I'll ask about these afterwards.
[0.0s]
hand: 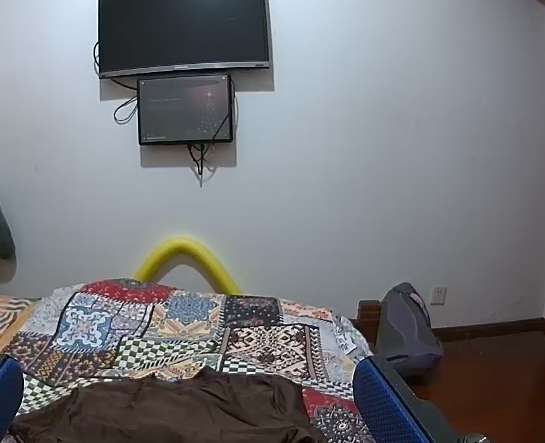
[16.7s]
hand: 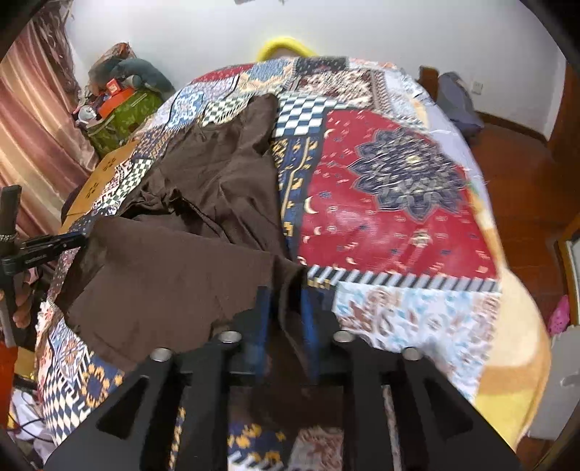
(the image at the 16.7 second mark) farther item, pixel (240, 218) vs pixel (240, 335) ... Pixel (240, 218).
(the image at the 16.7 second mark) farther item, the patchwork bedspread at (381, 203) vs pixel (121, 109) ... Pixel (121, 109).
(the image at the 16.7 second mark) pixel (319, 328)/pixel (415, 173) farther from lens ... Pixel (415, 173).
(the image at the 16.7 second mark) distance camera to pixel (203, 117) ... 0.47 m.
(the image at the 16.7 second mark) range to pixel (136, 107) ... 1.11 m.
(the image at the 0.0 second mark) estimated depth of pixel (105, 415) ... 0.46 m.
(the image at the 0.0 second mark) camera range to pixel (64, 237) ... 1.65 m.
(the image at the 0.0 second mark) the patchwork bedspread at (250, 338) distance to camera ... 0.84 m.
